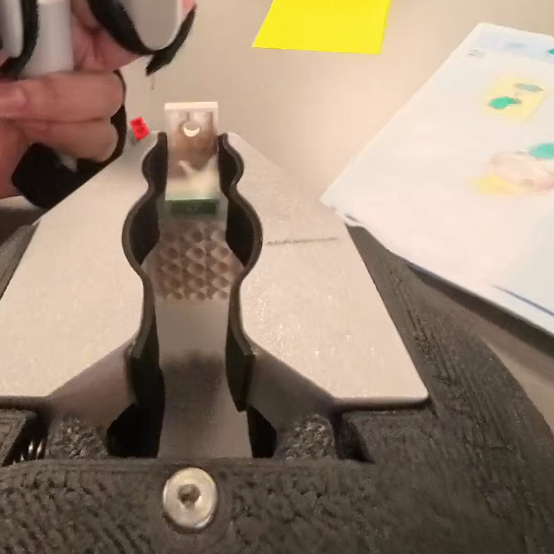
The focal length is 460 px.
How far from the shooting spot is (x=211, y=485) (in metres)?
0.057

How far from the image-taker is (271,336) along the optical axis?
0.077m

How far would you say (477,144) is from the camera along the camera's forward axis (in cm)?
22.2

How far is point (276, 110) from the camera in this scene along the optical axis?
244 millimetres

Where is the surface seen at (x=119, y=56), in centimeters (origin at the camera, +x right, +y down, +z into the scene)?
(-6.6, -9.4, 17.0)

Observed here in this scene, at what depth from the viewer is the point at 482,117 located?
23.1 cm

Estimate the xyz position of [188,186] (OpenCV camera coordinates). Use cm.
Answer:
(-2.6, -2.7, 12.6)

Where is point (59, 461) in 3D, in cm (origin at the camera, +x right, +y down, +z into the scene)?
(-2.6, 2.1, 5.6)

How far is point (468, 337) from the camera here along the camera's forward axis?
0.271ft

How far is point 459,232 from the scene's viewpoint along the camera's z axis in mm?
198

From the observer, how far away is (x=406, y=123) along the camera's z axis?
234 millimetres

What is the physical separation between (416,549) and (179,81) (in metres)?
0.265

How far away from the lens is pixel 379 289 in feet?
0.287
